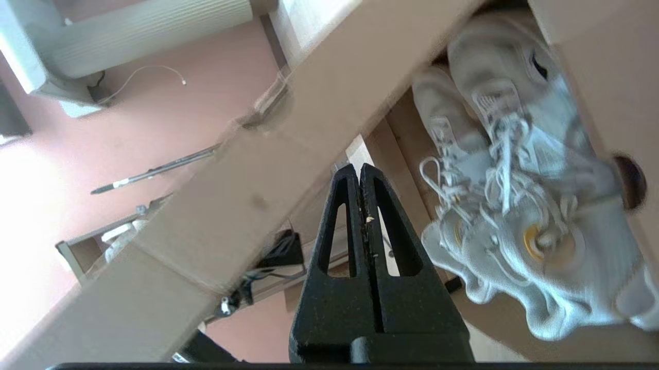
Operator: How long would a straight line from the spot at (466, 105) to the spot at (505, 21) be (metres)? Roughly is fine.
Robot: Looks like 0.10 metres.
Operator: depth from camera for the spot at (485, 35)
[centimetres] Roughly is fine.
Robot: The spot at (485, 35) sits about 32 centimetres away.
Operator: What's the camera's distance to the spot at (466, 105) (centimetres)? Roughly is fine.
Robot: Roughly 39 centimetres.
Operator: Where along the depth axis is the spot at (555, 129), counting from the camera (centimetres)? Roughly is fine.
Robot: Close to 29 centimetres.
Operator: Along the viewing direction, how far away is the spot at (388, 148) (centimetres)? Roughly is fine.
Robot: 47 centimetres, roughly.
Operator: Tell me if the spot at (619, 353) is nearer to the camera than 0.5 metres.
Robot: Yes.
